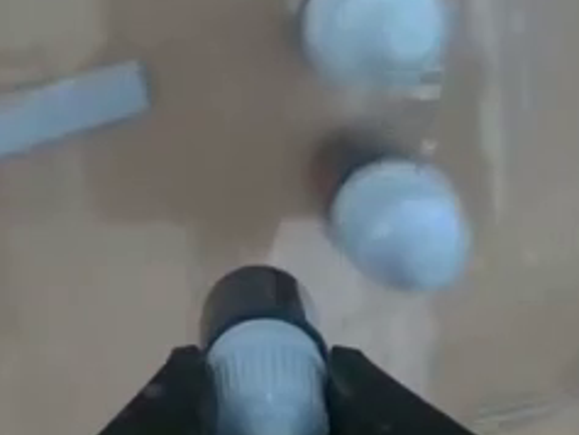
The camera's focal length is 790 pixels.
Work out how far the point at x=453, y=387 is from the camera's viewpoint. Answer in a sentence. The point at x=453, y=387 lies at roughly 0.166 metres from the camera.
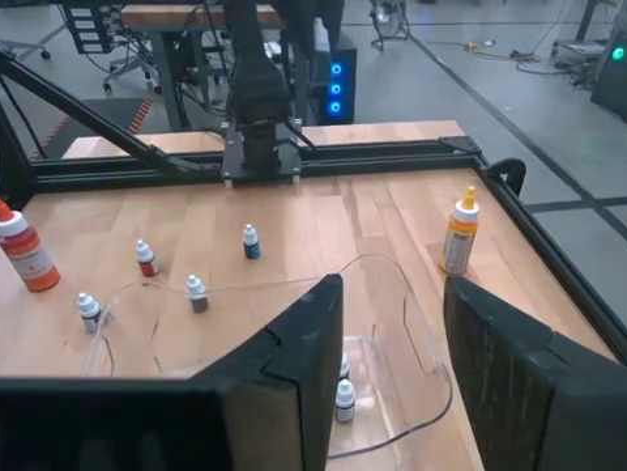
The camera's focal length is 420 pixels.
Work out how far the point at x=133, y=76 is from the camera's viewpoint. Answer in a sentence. The point at x=133, y=76 lies at roughly 3.275 metres from the camera.
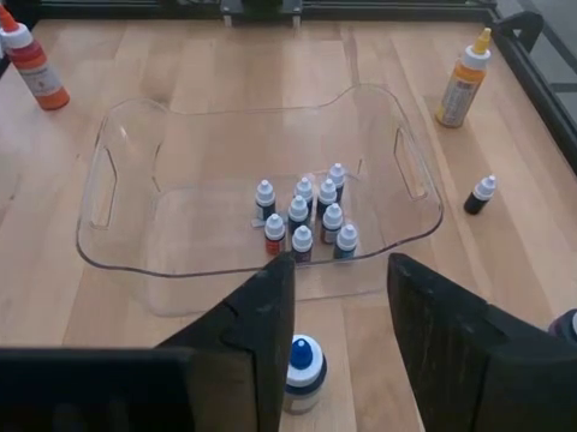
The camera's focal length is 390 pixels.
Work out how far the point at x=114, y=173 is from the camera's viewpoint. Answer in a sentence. The point at x=114, y=173 lies at roughly 0.345 metres from the camera.
